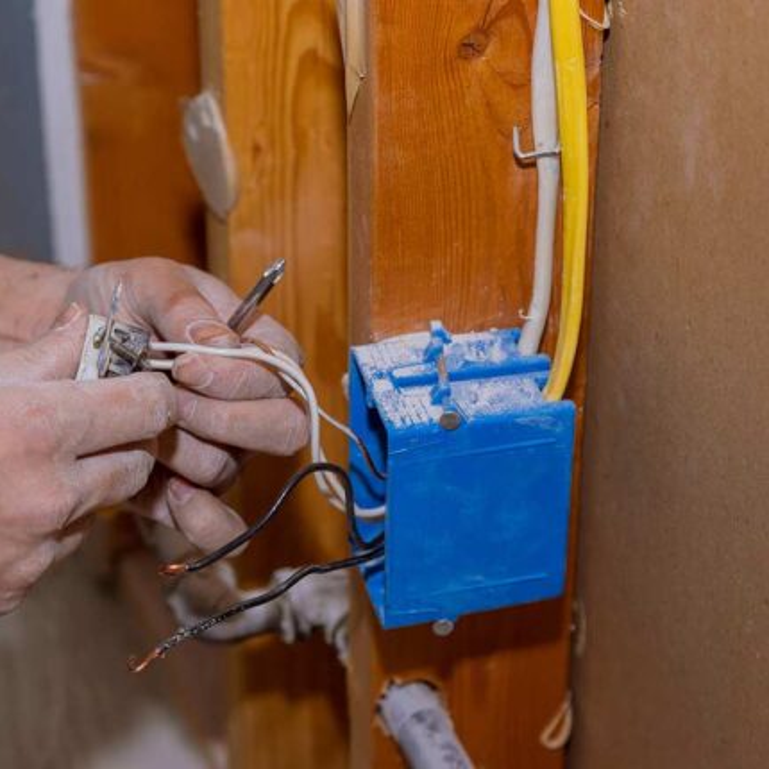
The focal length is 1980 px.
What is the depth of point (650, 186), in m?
0.69
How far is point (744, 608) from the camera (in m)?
0.67
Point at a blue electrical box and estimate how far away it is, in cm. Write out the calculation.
Location: (460, 474)
Endpoints: (439, 324), (474, 610)
Size in the image = √((474 − 439)² + (610 − 324)²) = 288 px
Real size ≈ 10.2 cm
Distance = focal length × real size / size in the image = 1980 × 10.2 / 288 = 70.1 cm
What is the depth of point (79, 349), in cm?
71.1
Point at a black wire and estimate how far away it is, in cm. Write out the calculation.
Location: (254, 603)
Endpoints: (129, 662), (381, 546)
Size in the image = √((381 − 129)² + (662 − 546)²) = 277 px
Real size ≈ 10.2 cm
Distance = focal length × real size / size in the image = 1980 × 10.2 / 277 = 72.9 cm
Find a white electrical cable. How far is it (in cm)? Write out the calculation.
Location: (295, 385)
Endpoints: (151, 342), (383, 507)
Size in the image = √((383 − 151)² + (507 − 342)²) = 285 px
Real size ≈ 10.5 cm
Distance = focal length × real size / size in the image = 1980 × 10.5 / 285 = 72.9 cm
